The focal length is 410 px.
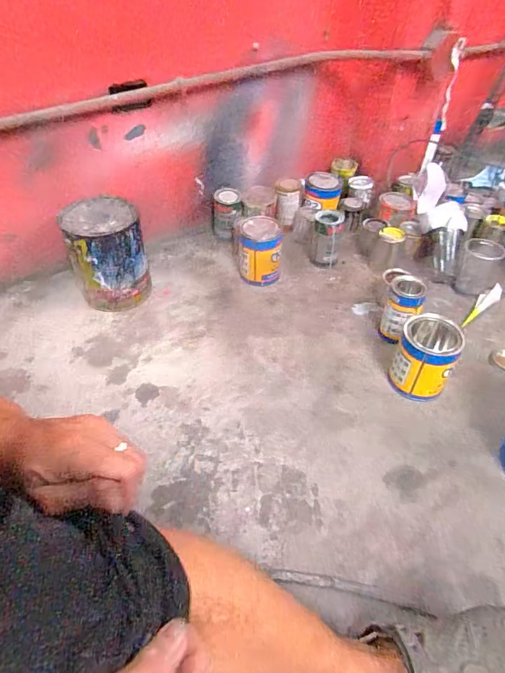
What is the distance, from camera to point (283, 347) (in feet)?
2.905

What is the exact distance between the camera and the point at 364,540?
0.599m

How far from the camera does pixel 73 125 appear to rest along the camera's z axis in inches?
33.14

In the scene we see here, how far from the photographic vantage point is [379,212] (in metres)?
1.112

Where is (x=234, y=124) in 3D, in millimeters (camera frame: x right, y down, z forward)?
(-46, -531, 1037)

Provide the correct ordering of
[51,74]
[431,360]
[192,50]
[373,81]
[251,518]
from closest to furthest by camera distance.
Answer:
[251,518] < [431,360] < [51,74] < [192,50] < [373,81]

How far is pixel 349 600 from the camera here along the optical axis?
0.541 meters

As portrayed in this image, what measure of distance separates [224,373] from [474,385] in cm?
48.7

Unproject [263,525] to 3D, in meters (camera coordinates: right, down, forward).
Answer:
(0.016, 0.284, 0.621)

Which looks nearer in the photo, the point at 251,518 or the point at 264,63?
the point at 251,518

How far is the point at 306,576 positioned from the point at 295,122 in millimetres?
1087

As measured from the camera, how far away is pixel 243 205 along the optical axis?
3.546 feet

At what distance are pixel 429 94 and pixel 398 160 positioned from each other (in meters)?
0.188

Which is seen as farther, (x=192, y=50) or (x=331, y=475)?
(x=192, y=50)

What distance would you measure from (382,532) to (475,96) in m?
1.457

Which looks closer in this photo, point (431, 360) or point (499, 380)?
point (431, 360)

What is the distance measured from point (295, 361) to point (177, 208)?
0.517 m

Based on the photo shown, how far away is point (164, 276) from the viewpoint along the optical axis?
3.494ft

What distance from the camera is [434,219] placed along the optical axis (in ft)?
3.257

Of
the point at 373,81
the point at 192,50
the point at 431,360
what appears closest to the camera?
the point at 431,360

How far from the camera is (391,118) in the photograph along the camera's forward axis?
1142 millimetres

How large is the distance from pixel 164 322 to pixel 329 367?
0.385m

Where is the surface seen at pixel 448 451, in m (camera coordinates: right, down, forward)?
(0.332, 0.194, 0.700)
